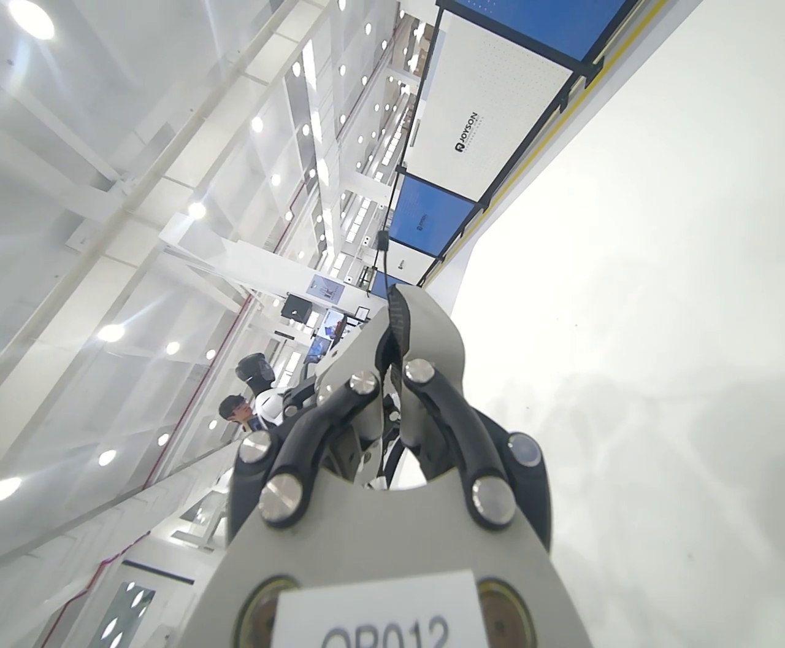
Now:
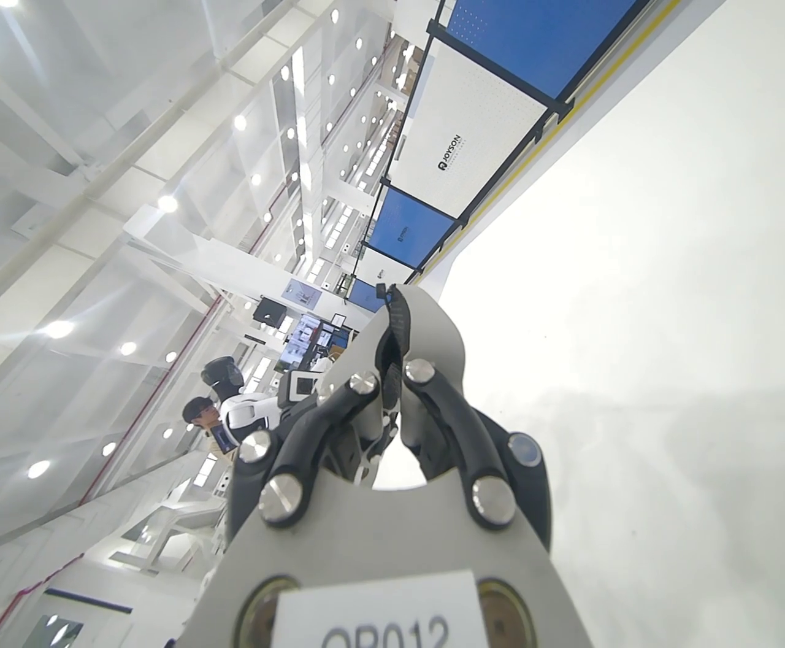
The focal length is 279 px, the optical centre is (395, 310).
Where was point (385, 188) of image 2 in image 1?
[401, 176]
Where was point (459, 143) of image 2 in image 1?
[476, 121]
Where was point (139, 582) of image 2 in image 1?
[198, 558]
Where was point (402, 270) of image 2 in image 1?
[423, 259]
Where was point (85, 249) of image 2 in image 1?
[128, 258]
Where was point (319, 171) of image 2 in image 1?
[336, 165]
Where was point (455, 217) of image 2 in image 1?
[475, 200]
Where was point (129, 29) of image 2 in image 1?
[149, 44]
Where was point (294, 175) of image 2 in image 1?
[312, 172]
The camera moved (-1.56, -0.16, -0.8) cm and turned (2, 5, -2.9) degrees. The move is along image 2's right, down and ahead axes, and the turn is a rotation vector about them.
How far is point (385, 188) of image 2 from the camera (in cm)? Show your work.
Same point in image 1: (401, 176)
Lens distortion: small
With the camera's turn undone = (401, 176) rotated by (-2, -5, 2.9) degrees = (383, 188)
Disparity in x = 383 - 385 = -2 px, too small to triangulate
Depth ≈ 318.1 cm
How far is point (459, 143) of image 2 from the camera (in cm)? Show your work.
Same point in image 1: (476, 121)
Lens distortion: small
With the camera's turn undone = (476, 121) rotated by (-2, -5, 2.9) degrees = (457, 142)
Disparity in x = 457 - 459 = -2 px, too small to triangulate
Depth ≈ 243.2 cm
